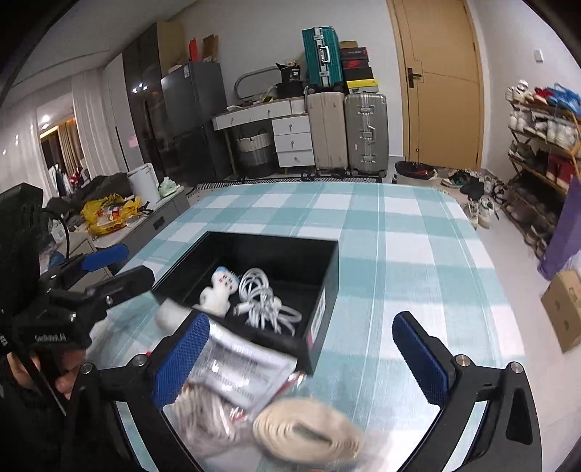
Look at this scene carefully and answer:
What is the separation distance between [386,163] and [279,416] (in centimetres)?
192.7

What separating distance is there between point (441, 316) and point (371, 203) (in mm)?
294

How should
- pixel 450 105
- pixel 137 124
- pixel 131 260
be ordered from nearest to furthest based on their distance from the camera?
pixel 131 260 < pixel 450 105 < pixel 137 124

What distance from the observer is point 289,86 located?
1.52 metres

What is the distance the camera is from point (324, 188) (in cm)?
53.9

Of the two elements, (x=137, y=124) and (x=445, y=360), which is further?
(x=137, y=124)

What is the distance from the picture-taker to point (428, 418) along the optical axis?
0.421ft

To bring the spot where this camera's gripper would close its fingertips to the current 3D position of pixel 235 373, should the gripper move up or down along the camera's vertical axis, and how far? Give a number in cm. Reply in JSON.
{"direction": "down", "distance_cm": 6.0}

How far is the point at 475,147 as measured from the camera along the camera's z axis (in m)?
1.62

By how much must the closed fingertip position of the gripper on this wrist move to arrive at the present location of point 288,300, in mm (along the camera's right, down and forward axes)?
(-17, 22, 134)

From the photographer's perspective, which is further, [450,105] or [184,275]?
[450,105]

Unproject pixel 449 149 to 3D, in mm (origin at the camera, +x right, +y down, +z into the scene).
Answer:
(1540, -1073, 1760)

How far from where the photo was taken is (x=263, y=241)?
0.841ft

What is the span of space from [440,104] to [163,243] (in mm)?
2460

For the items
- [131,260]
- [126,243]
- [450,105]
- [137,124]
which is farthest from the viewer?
[137,124]

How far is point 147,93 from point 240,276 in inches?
120.64

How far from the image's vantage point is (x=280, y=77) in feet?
5.51

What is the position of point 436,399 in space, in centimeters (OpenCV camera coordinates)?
(4.9, 5.4, 5.7)

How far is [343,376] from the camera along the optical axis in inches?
7.15

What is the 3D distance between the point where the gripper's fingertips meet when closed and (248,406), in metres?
0.10

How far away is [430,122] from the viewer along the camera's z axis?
1.68m

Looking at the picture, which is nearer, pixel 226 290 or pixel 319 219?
pixel 226 290

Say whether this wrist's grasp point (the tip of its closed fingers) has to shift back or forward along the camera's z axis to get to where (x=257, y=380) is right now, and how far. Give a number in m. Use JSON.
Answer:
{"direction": "forward", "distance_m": 0.020}

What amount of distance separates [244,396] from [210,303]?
0.386 feet

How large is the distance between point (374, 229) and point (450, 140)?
2.23 m

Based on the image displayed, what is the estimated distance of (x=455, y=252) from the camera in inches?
11.48

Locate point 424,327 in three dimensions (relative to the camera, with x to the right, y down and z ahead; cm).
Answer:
(13.4, 8.2, 20.7)
